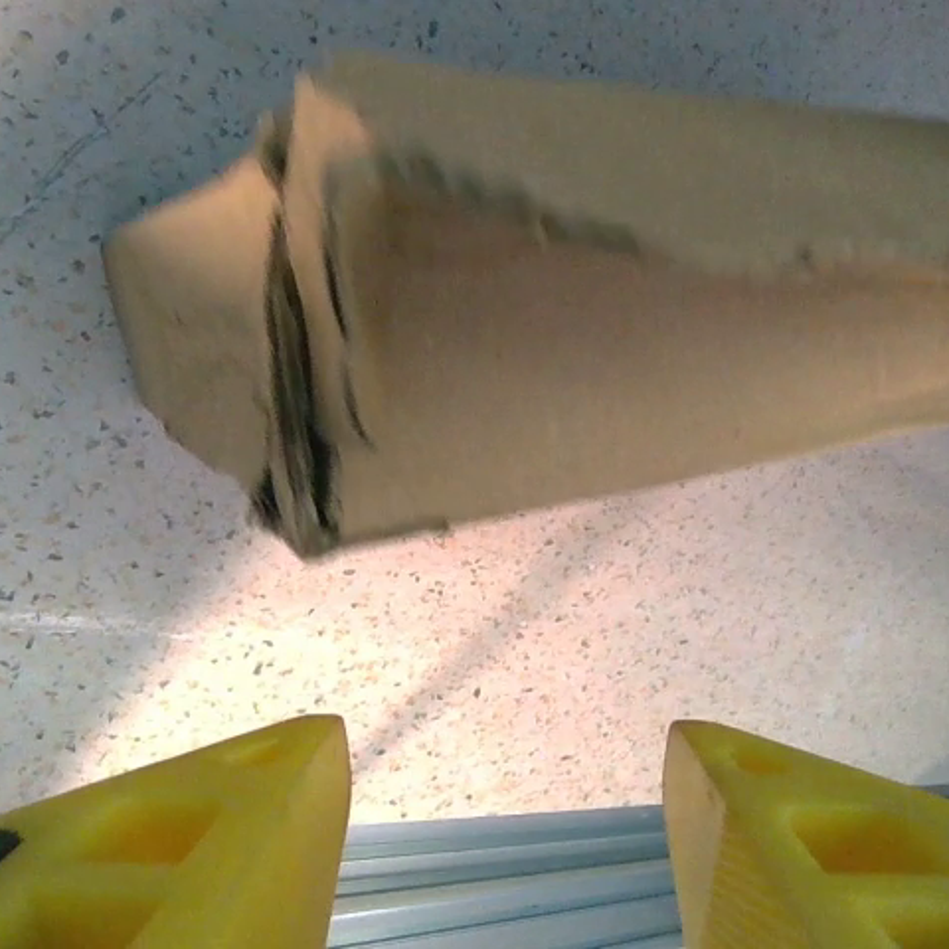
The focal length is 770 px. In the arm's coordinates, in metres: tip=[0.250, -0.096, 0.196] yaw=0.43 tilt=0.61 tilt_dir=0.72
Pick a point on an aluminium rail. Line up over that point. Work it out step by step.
Aluminium rail: pixel (513, 870)
Going straight down, the gripper lands at: (185, 439)
Gap right in the image ≈ 0.126 m
Gap up in the image ≈ -0.243 m
Image right, in the arm's axes = (cos(yaw), sin(yaw)) = (cos(0.43), sin(0.43)) = (0.909, 0.417)
Image up, in the arm's axes = (-sin(yaw), cos(yaw)) = (-0.417, 0.909)
Move = gap right · image right + gap up · image up = 0.126 · (0.909, 0.417) + (-0.243) · (-0.417, 0.909) = (0.216, -0.168) m
Target = tip + move = (0.250, -0.096) + (0.216, -0.168) = (0.466, -0.264) m
Length of the move = √(0.216² + (-0.168)²) = 0.274 m
Lined up before moving (within 0.02 m)? 0.274 ≥ 0.02, so no
